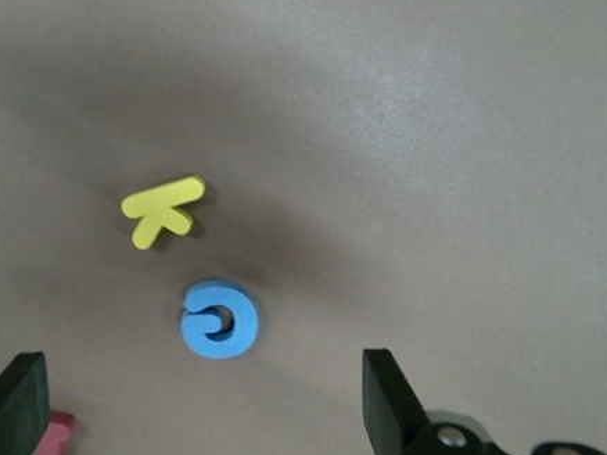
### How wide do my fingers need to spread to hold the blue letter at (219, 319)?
3.1 cm

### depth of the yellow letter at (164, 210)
21.0 cm

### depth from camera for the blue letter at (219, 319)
21.7 cm

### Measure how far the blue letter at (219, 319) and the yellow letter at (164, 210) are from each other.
5.0 cm

